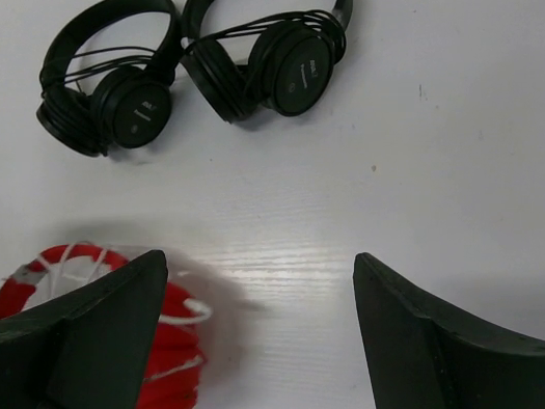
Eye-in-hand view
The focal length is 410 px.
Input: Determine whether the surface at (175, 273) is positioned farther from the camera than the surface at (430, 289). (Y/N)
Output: Y.
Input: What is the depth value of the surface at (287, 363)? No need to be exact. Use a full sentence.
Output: By my estimate, the surface at (287, 363) is 309mm from the camera.
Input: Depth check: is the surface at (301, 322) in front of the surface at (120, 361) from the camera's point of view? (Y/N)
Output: N.
